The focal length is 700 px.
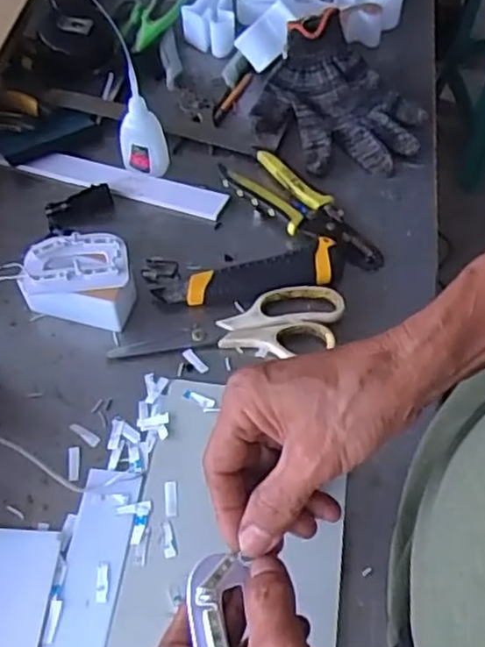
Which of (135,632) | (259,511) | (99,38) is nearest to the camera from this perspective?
(259,511)

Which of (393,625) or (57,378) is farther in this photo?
(57,378)

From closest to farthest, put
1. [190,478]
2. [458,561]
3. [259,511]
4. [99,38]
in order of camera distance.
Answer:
[458,561]
[259,511]
[190,478]
[99,38]

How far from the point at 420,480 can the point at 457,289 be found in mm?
127

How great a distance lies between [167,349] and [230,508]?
218mm

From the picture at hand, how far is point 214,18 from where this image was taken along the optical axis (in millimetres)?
771

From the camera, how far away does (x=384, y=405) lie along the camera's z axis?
0.332m

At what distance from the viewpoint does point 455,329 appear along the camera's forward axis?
13.41 inches

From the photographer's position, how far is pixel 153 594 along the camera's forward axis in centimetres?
45.2

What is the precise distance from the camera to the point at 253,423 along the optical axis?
35.1 centimetres

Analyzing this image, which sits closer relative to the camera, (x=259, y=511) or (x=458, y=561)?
(x=458, y=561)

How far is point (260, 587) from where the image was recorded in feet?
1.103

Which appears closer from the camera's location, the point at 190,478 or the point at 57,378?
the point at 190,478

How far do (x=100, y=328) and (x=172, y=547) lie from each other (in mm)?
192

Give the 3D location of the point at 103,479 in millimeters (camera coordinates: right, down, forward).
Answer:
(-98, 110, 497)

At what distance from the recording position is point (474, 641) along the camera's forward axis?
0.864 feet

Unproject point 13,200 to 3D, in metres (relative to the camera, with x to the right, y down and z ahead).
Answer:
(-0.219, -0.118, 0.668)

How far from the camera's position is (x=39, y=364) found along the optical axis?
1.824 feet

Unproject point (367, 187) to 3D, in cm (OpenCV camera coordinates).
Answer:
(11.8, -12.9, 65.7)

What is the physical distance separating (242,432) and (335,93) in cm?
46.1

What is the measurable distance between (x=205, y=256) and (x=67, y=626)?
311mm

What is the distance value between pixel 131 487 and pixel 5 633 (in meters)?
0.116

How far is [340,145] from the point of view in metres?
0.690
